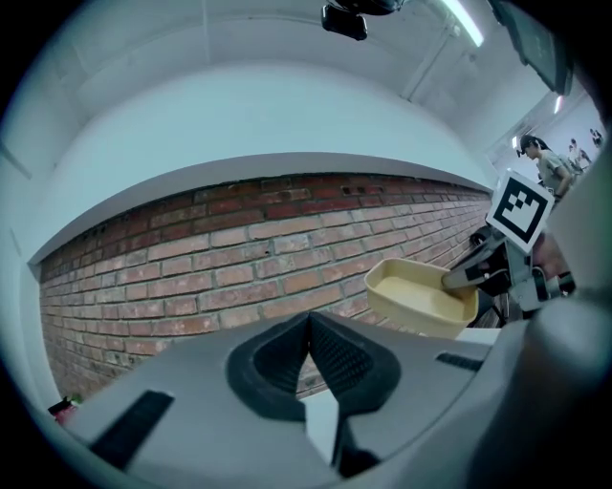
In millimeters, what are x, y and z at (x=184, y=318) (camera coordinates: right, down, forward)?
(-337, 208, 301)

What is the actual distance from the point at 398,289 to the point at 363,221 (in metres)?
0.331

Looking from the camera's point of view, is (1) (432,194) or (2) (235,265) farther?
(1) (432,194)

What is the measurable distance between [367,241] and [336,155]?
0.305 meters

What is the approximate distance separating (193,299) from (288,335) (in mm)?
398

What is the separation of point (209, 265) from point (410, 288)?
0.480 metres

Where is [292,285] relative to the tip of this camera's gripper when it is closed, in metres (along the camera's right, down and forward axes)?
(-0.047, 0.063, 0.280)

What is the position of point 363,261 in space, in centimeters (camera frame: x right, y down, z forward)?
(19.0, 5.9, 45.5)

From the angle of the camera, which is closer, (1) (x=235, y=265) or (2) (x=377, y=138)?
(1) (x=235, y=265)

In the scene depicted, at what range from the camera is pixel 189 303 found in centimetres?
31.8

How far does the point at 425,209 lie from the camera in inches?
24.37

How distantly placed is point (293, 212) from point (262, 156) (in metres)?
0.193

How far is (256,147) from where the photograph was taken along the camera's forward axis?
0.338 m

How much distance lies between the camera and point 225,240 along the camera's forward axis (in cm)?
39.2

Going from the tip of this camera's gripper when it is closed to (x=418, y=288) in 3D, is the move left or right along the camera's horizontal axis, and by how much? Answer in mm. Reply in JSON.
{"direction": "right", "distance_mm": 191}

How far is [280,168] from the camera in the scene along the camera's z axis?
1.361 feet

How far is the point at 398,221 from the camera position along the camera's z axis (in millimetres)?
545

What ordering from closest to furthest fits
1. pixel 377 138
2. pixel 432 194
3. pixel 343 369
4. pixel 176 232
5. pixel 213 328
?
pixel 343 369 < pixel 213 328 < pixel 176 232 < pixel 377 138 < pixel 432 194

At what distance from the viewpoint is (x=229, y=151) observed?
318 millimetres

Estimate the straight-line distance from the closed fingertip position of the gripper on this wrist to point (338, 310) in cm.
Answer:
32.6

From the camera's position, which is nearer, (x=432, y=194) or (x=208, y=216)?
(x=208, y=216)

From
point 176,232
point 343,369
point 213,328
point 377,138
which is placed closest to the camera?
point 343,369

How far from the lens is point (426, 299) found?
0.623ft

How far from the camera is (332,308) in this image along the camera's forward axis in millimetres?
389

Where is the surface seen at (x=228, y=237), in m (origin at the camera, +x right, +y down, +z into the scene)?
(-0.231, -0.018, 0.396)

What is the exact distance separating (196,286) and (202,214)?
223mm

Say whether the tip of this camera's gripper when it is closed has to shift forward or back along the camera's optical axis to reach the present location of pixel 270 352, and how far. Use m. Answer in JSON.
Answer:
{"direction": "back", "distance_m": 0.045}
